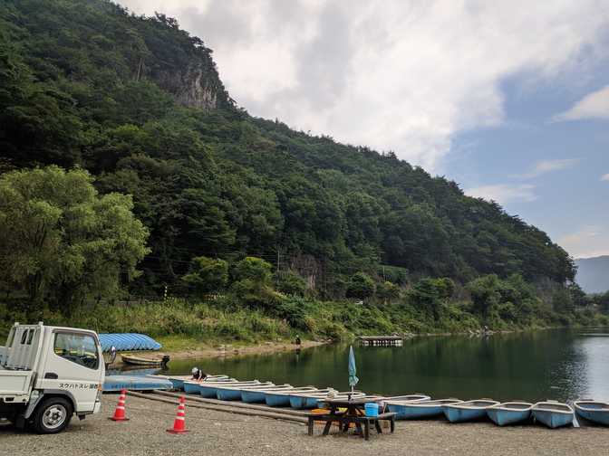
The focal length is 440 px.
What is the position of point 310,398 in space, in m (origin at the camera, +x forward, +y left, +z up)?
(16.77, -0.22, -6.50)

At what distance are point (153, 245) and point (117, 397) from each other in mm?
41232

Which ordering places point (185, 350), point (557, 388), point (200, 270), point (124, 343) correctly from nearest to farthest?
point (557, 388)
point (124, 343)
point (185, 350)
point (200, 270)

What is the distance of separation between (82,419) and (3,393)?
274 cm

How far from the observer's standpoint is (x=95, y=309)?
37.3m

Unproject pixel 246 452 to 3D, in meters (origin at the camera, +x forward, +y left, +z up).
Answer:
(9.53, 1.26, -4.87)

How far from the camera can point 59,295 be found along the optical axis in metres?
33.3

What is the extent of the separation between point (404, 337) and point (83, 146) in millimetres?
55271

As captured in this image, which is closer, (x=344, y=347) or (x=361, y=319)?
(x=344, y=347)

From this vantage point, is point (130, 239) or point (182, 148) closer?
point (130, 239)

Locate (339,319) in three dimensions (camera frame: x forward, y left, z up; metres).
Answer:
(66.69, -5.28, -13.92)

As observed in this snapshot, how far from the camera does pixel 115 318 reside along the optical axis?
38.3 metres

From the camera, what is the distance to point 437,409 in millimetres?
15867

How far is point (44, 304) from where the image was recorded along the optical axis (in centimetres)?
3253

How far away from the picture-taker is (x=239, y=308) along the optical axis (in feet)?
167

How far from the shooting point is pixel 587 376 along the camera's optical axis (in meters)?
30.6

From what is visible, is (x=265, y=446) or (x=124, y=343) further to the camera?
(x=124, y=343)

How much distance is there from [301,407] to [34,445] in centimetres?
980

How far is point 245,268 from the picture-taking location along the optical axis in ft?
187

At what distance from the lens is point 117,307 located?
4056 centimetres

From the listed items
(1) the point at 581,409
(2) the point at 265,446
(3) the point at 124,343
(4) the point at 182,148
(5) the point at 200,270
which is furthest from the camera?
(4) the point at 182,148

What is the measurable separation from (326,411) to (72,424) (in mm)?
6931

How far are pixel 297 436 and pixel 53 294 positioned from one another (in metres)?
28.2
